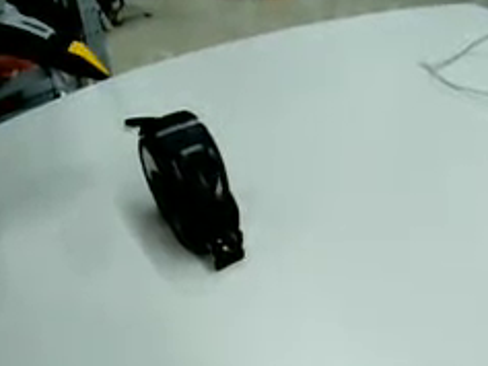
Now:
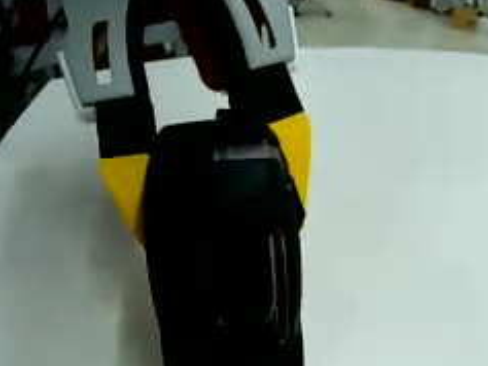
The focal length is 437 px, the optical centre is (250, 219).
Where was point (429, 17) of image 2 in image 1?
out of view
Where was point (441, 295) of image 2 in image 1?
[291, 174]
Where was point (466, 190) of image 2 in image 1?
[293, 121]
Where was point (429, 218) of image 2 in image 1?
[274, 142]
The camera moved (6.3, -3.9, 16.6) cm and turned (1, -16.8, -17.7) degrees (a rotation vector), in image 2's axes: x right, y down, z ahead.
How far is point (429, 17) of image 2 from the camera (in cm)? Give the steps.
In image 1: out of view, so can't triangulate
Depth ≈ 340.9 cm
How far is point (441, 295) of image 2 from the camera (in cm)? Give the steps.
In image 1: (291, 174)
Lens distortion: too large to triangulate
Depth ≈ 18.7 cm
